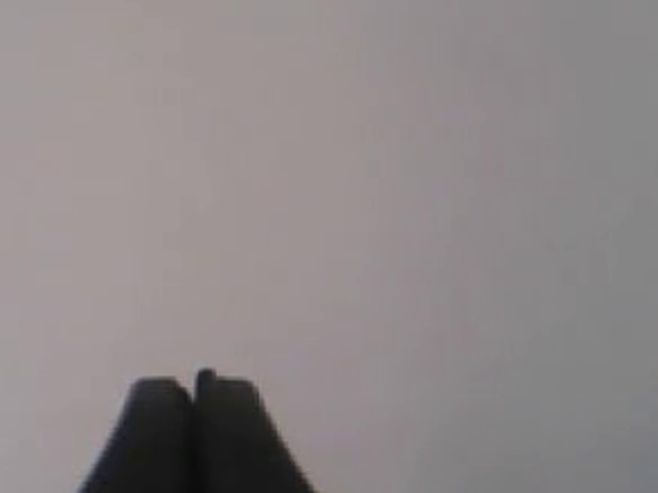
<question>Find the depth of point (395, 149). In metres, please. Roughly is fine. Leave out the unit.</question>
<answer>0.31</answer>
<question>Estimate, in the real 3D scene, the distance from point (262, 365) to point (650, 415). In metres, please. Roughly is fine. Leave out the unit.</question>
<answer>0.08</answer>
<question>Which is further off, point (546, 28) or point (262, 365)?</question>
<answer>point (546, 28)</answer>
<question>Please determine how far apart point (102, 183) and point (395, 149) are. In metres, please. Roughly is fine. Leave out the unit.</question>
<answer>0.08</answer>
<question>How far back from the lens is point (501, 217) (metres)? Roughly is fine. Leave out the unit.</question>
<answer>0.29</answer>
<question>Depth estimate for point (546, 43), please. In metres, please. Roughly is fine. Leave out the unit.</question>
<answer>0.34</answer>
